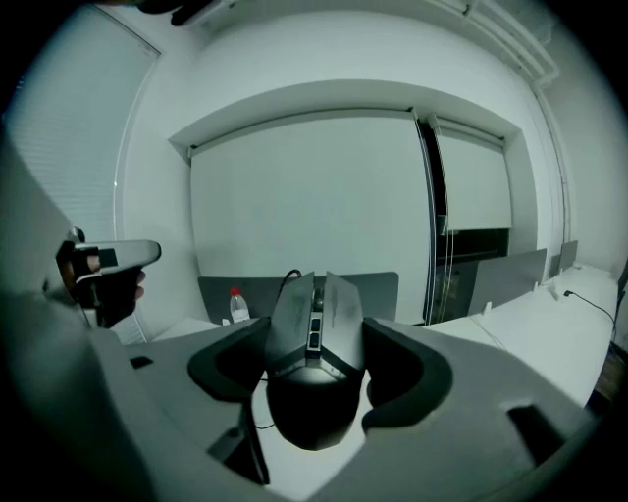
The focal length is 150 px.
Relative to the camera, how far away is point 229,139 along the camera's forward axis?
2.041ft

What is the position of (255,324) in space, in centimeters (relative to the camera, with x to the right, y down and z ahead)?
(-3.9, 5.0, 8.6)

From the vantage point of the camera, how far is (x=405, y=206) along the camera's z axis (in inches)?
22.71

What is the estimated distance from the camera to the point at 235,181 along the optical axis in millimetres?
648

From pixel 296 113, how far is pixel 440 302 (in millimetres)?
1234

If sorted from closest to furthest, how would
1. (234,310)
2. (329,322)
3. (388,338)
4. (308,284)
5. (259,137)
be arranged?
(388,338) < (329,322) < (308,284) < (234,310) < (259,137)

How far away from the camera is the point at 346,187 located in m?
0.597

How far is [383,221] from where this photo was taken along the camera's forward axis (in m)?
0.597

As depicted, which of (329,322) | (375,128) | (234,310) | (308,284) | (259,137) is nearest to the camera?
(329,322)

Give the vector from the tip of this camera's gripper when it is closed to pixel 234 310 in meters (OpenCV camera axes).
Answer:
(-0.283, 0.172, 0.359)

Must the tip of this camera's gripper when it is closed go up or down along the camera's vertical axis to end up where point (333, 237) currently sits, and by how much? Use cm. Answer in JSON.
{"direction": "up", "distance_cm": 9.5}

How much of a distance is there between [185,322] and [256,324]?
879mm

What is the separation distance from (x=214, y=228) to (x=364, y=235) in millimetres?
753

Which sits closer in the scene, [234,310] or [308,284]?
[308,284]

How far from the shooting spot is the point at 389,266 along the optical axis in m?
0.618

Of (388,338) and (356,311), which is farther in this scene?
(356,311)

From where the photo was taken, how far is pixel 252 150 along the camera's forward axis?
61.8 cm

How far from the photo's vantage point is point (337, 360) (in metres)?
0.073

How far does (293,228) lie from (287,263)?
0.527 feet

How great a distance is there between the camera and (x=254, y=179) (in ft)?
2.087

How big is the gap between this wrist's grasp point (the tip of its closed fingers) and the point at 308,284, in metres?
0.026

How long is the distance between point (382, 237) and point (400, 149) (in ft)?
1.377

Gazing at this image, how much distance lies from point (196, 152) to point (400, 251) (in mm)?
1241

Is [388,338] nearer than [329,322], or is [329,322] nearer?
[388,338]

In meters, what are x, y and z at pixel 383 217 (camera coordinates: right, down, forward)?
(0.291, -0.130, 0.595)

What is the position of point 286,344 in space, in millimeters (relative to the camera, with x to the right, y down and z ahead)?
(-18, 60, 81)

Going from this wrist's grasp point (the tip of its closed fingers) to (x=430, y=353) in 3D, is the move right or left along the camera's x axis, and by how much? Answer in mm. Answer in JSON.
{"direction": "right", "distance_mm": 57}
